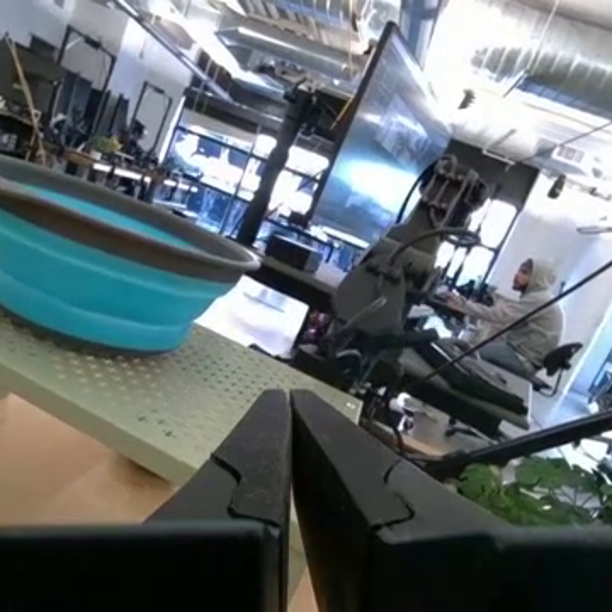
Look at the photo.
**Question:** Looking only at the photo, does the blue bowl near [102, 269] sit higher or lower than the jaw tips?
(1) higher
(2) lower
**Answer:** (1)

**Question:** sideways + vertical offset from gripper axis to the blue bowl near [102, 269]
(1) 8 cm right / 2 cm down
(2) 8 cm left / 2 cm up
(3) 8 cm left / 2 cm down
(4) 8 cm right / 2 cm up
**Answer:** (3)

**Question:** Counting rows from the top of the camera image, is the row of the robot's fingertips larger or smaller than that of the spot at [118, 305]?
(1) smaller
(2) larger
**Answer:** (2)

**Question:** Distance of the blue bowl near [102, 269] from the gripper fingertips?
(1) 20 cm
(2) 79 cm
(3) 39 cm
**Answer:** (1)

